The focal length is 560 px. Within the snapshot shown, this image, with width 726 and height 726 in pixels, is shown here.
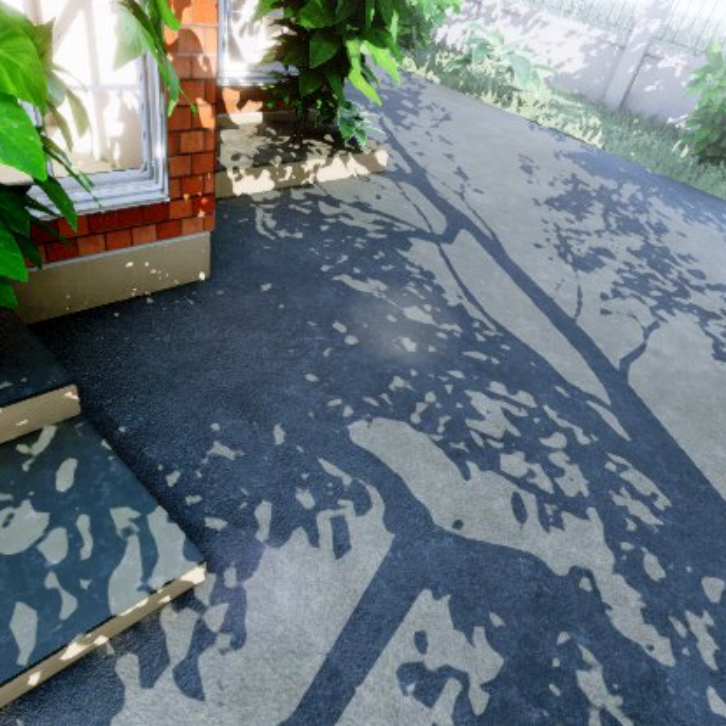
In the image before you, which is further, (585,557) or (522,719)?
(585,557)

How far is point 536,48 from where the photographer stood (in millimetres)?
12435

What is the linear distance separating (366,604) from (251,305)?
7.52 feet

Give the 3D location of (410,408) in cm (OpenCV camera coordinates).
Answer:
(28, 29, 331)

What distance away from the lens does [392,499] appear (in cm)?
270

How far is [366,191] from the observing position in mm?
6014

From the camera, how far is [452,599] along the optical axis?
2.31m

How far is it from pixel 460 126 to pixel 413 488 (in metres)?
7.46

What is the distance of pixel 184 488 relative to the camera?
8.21 ft

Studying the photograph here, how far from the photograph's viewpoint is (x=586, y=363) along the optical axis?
13.6 feet

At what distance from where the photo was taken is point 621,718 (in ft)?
6.67

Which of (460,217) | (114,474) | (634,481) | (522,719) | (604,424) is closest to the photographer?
(522,719)

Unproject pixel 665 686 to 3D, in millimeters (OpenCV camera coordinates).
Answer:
(1241, 1330, 2179)

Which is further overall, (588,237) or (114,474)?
(588,237)

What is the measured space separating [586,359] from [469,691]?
110 inches

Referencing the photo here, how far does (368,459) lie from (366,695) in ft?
3.98

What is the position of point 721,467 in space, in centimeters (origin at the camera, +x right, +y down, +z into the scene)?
(219, 66, 345)

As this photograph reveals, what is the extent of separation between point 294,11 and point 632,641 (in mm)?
5026

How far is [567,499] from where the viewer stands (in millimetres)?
2952

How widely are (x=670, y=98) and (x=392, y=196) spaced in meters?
7.85

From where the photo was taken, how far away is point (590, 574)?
257 cm

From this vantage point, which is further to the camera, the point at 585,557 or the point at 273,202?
the point at 273,202

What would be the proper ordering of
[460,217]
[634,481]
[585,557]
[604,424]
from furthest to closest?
[460,217]
[604,424]
[634,481]
[585,557]
